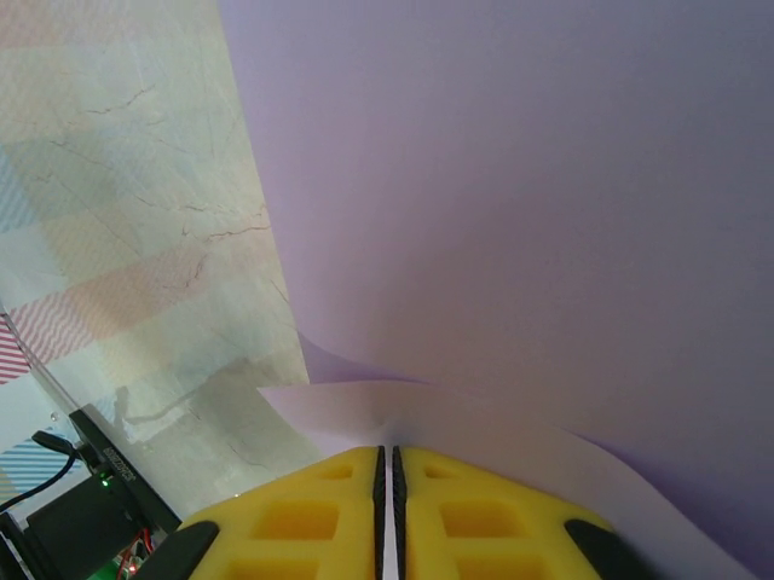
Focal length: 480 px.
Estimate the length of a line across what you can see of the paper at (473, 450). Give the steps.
Physical span ≈ 7.6 cm
Opposite edges: (295, 386), (699, 531)
Span in pixels = √((699 - 295)² + (531 - 386)²) = 429 px
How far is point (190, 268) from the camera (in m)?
0.125
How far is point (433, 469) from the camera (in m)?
0.079
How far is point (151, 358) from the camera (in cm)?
18.8
